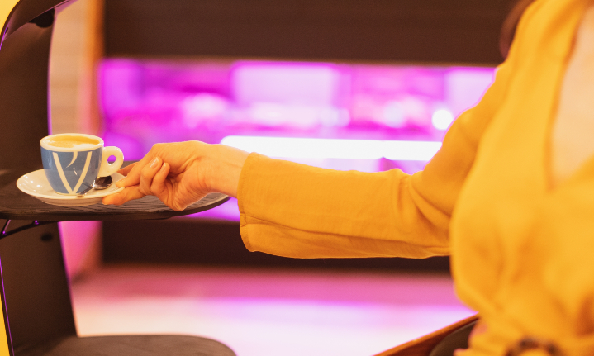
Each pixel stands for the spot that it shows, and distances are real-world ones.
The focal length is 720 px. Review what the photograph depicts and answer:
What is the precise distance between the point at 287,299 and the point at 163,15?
1198mm

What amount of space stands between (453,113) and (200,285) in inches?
50.3

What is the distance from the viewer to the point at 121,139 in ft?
9.94

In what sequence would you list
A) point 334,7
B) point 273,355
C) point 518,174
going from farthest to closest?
point 334,7 → point 273,355 → point 518,174

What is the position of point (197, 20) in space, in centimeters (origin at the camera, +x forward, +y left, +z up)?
(279, 39, 61)

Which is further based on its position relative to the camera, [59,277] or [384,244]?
[59,277]

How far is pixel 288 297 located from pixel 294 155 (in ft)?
1.99

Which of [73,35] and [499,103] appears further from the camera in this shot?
[73,35]

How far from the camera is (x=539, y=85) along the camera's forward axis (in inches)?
27.5

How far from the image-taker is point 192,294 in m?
2.74

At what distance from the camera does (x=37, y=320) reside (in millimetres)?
1226

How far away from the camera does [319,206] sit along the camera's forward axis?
0.88m

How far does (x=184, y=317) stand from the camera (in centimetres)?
255

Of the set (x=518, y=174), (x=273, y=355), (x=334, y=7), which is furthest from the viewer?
(x=334, y=7)

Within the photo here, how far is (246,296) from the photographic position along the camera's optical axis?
9.05 ft

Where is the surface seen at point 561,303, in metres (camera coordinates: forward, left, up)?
(0.64, -0.23, -0.11)

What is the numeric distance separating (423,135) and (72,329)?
2.01 metres

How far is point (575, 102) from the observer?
677 millimetres

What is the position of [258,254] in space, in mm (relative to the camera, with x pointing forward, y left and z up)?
(3033, 165, -324)

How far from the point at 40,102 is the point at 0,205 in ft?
1.07

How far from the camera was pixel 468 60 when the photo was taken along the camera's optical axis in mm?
2786

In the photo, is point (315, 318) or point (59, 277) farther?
point (315, 318)

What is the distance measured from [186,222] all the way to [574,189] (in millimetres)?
2483
